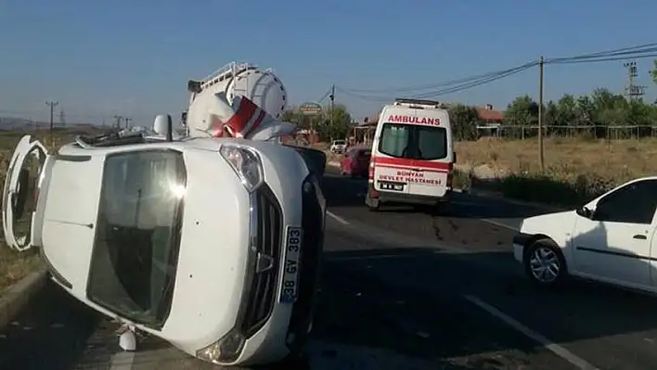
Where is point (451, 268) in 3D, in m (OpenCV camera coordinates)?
(1.73, 1.17, 11.45)

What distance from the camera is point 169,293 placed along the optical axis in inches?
213

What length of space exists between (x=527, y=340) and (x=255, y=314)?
9.84ft

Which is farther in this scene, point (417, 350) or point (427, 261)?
point (427, 261)

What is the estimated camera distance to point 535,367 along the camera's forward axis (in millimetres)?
6375

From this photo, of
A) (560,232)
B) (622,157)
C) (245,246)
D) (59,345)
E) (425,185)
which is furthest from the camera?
(622,157)

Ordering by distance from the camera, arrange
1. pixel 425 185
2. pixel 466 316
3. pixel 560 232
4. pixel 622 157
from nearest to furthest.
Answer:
pixel 466 316, pixel 560 232, pixel 425 185, pixel 622 157

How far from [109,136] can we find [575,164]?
121ft

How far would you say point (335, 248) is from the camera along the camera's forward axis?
1346cm

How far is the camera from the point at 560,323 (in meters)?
8.00

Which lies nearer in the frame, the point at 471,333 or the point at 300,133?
the point at 471,333

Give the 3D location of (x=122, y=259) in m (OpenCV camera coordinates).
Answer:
(-1.44, 0.52, 5.68)

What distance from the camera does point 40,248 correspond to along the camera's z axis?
6.80 metres

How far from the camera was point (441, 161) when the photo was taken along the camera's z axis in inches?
794

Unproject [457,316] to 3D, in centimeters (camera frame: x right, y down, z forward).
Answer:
(128, 132, 815)

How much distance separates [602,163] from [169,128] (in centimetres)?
3812

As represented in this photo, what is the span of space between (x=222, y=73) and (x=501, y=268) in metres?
9.49

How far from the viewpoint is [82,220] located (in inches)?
233

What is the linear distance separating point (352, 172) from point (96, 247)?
34.8 meters

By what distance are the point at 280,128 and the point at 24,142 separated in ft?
9.13

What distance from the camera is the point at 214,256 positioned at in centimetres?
520

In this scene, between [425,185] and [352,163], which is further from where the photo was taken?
[352,163]

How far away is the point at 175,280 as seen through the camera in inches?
211
